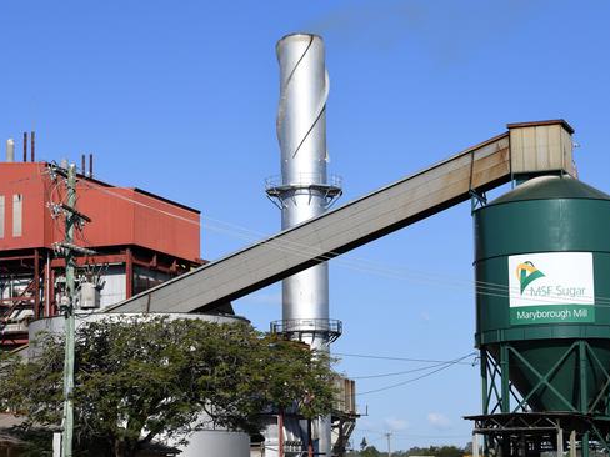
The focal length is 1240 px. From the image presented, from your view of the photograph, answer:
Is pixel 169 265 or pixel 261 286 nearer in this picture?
pixel 261 286

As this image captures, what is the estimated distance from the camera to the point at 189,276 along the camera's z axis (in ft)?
170

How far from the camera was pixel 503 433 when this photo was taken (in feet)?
147

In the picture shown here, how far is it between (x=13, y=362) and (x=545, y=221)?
19412mm

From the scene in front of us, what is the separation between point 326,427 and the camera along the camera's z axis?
6857 cm

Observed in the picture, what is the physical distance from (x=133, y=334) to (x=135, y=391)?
2237 millimetres

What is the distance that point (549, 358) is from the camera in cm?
4435

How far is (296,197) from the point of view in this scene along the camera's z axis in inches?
2712

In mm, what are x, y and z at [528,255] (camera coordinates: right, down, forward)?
(8061, 971, 44910)

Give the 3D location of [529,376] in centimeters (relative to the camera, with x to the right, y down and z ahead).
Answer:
(806, 532, 4466)

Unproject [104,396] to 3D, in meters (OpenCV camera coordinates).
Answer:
(-5.96, 5.00, 36.83)

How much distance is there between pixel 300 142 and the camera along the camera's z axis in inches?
2724

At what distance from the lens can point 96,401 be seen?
121 feet

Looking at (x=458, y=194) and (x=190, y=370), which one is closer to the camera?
(x=190, y=370)

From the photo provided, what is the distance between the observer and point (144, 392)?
36.9m

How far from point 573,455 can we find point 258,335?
11800 millimetres

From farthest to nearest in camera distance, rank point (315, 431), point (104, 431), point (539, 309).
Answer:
point (315, 431), point (539, 309), point (104, 431)

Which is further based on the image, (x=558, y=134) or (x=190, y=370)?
(x=558, y=134)

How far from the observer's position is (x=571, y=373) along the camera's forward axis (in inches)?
1742

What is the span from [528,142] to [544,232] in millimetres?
4807

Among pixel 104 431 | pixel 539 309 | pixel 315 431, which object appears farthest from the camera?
pixel 315 431

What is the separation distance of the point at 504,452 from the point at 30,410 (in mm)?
17899

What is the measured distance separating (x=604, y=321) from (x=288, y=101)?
29.8 metres
